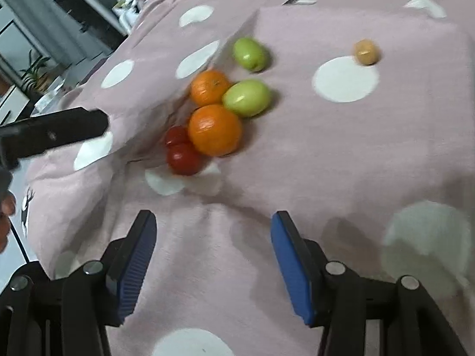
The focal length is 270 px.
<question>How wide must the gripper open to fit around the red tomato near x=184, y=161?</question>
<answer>About 33 millimeters.</answer>
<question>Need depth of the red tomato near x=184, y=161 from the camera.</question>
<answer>It's roughly 235 millimeters from the lens.</answer>
